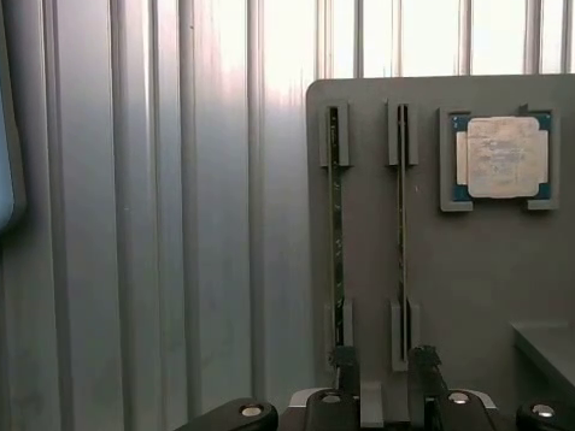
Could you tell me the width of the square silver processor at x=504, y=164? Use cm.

4.8 cm

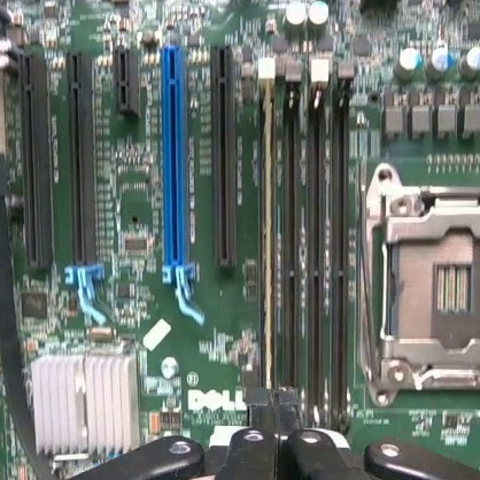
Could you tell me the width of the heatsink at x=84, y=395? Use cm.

4.6 cm

